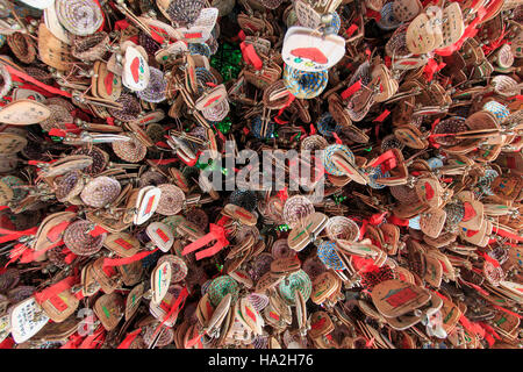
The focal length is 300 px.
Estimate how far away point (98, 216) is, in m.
0.462
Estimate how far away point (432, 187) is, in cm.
47.9
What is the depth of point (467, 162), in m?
0.514
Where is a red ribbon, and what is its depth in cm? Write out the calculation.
Location: (127, 259)
Endpoints: (104, 265), (157, 250)
Span in pixels = √((157 - 104)² + (265 - 250)²) = 55 px
True span ≈ 9.0 cm
Depth = focal length · true span / span in pixels = 300 · 9.0 / 55 = 49.1 cm
